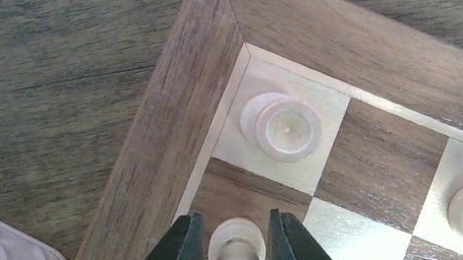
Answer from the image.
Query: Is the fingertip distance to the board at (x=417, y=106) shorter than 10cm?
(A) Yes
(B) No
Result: A
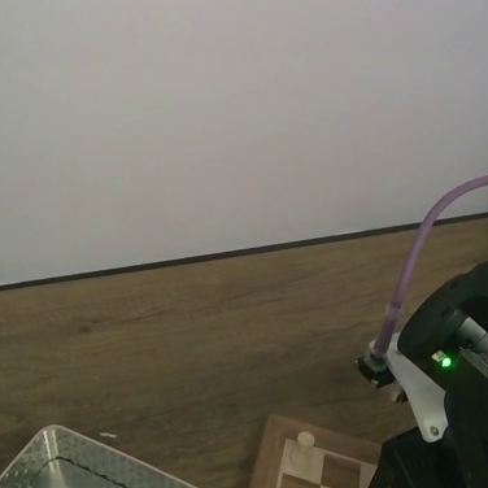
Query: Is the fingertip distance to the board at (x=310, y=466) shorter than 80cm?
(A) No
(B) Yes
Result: B
